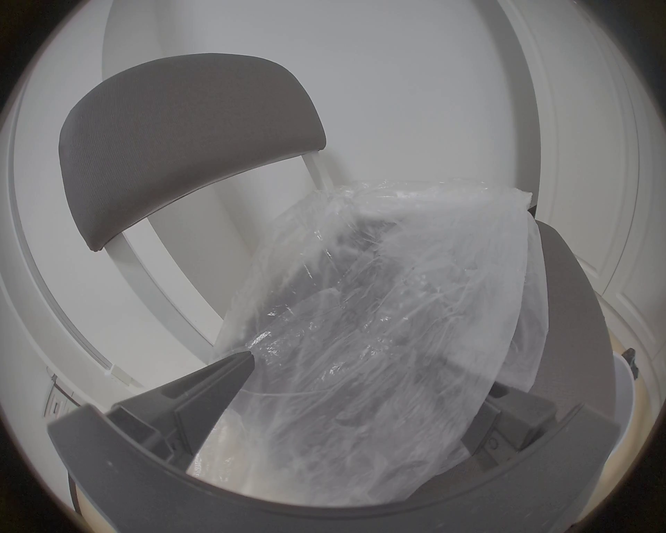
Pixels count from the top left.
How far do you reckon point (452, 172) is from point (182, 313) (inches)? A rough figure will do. 31in
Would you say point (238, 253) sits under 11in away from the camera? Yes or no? no
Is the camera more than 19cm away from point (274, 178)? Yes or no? yes
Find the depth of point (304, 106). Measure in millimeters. 245mm
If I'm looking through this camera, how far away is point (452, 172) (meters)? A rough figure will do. 0.52m
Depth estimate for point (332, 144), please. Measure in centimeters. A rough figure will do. 42cm
